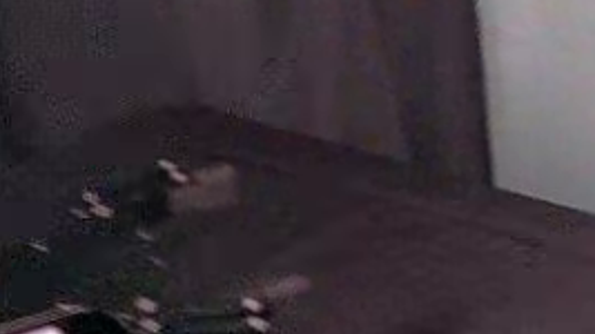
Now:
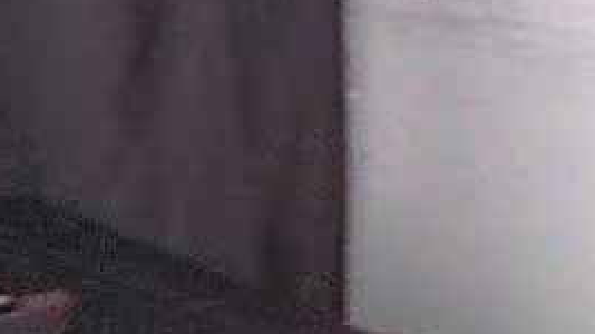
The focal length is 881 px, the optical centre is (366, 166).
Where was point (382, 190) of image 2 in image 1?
[516, 63]
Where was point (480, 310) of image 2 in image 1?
out of view
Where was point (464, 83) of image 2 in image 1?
out of view
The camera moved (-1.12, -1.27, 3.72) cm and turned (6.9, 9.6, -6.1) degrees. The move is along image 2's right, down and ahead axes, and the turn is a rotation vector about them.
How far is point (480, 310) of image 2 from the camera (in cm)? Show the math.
In image 1: out of view, so can't triangulate
Estimated depth ≈ 90.7 cm
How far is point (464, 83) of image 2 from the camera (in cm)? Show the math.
In image 1: out of view, so can't triangulate
Estimated depth ≈ 84.7 cm
